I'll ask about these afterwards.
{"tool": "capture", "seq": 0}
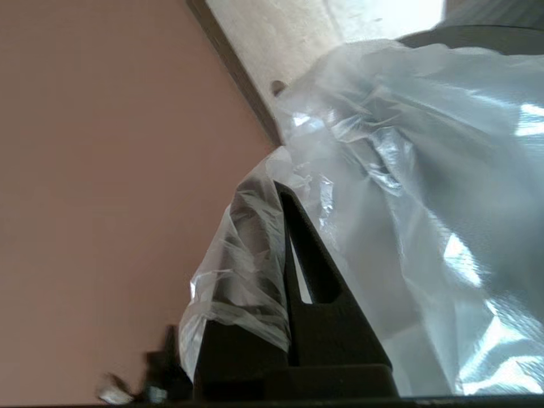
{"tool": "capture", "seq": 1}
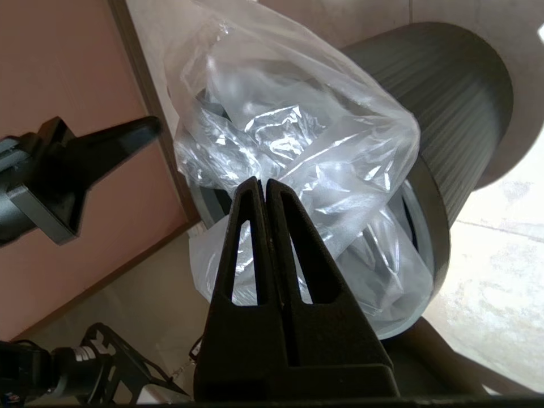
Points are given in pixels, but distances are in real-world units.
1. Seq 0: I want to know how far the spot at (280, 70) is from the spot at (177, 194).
Estimated: 34.8 cm.
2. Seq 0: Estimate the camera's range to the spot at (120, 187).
Roughly 74.3 cm.
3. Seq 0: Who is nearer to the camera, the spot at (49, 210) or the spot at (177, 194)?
Should be the spot at (49, 210).
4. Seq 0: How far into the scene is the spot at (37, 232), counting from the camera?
Roughly 66.2 cm from the viewpoint.
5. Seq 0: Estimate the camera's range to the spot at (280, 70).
About 76.6 cm from the camera.
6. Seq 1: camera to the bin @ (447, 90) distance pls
The depth is 30.4 cm.
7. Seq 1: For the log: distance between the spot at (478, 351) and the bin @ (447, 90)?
That's roughly 50.3 cm.
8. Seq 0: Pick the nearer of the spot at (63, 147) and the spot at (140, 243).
The spot at (63, 147) is nearer the lens.
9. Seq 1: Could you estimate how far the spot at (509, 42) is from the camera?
Estimated at 39.1 cm.
